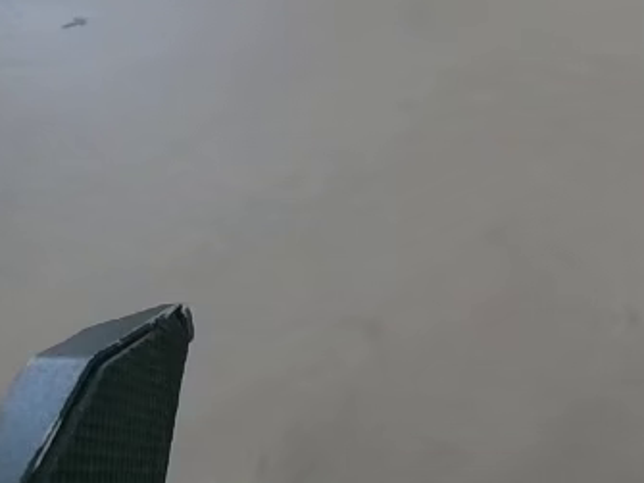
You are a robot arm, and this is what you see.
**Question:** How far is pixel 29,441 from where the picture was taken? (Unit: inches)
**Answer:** approximately 2.6 in

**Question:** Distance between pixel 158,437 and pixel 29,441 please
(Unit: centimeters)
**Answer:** approximately 2.6 cm

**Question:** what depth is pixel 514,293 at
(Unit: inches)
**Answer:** approximately 6.6 in

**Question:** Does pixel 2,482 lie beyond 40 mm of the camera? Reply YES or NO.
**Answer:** YES

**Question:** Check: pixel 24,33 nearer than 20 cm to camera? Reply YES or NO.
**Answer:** NO

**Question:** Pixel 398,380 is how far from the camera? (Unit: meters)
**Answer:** approximately 0.157 m

